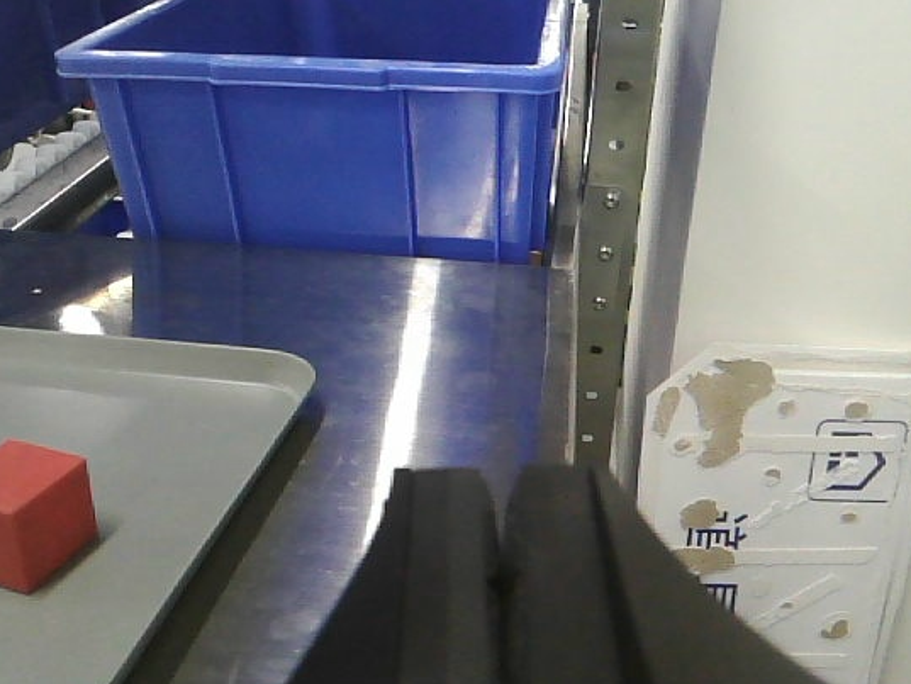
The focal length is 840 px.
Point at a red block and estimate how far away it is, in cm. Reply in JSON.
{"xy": [27, 518], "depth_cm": 30.3}
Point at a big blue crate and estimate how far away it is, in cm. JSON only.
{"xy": [314, 99], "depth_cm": 60.5}
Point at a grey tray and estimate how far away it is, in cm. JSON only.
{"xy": [173, 425], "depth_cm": 42.1}
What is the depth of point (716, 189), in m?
0.859
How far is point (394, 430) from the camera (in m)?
0.434
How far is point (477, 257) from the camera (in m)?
0.664
